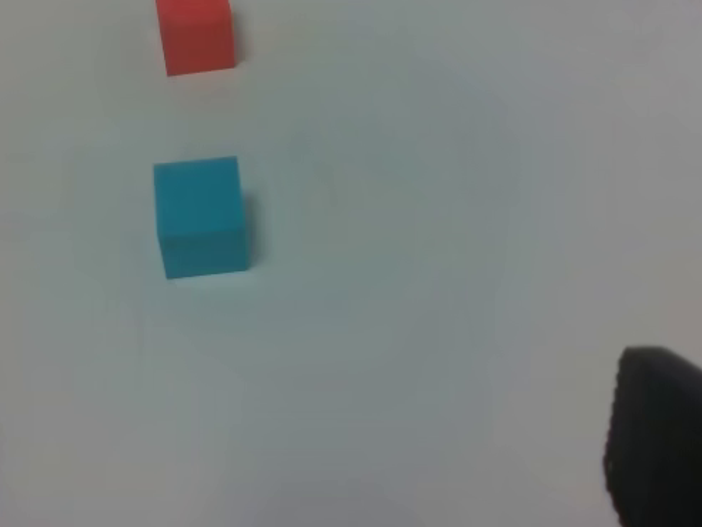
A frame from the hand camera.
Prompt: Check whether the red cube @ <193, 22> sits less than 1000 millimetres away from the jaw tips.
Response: yes

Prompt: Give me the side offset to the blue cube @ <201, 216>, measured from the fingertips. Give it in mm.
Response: left 21 millimetres

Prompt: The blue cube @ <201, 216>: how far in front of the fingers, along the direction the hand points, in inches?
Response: 10.3 inches

